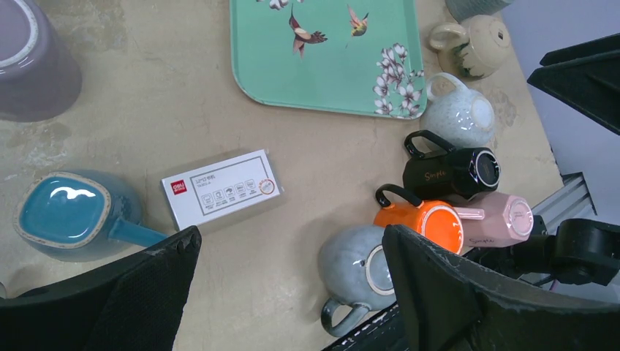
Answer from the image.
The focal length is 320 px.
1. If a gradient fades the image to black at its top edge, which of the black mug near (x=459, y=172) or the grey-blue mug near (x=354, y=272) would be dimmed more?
the black mug
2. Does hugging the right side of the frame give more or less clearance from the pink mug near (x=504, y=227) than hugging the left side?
less
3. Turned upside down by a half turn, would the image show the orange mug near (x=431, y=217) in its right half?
no
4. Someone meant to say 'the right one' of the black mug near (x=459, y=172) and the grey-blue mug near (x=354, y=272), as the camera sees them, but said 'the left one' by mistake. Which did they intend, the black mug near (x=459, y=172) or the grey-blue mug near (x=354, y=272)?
the black mug
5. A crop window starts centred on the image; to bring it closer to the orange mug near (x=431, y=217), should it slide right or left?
right
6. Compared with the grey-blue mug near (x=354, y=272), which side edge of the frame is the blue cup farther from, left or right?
right
